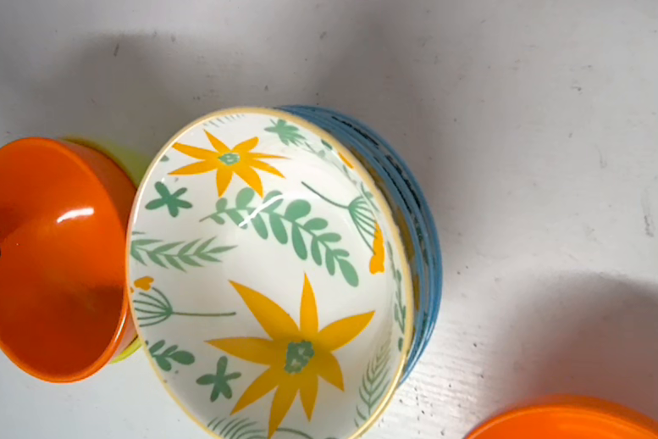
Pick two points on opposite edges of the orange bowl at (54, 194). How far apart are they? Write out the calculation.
Actual span ≈ 11.3 cm
Edge pixels: (50, 139), (50, 380)
Span in pixels = 380 - 139 = 241 px
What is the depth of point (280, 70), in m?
0.294
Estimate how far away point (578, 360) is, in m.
0.251
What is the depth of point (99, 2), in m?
0.339
